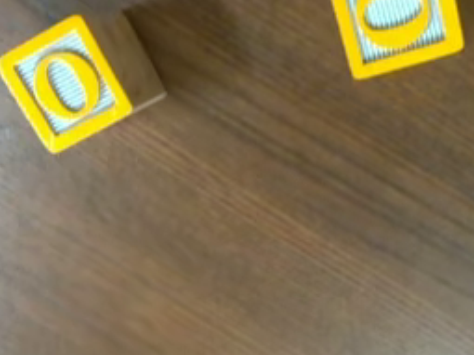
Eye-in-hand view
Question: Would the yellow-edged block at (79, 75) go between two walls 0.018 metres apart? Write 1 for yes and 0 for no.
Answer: 0

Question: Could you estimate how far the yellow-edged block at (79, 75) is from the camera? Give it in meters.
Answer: Its depth is about 0.168 metres.

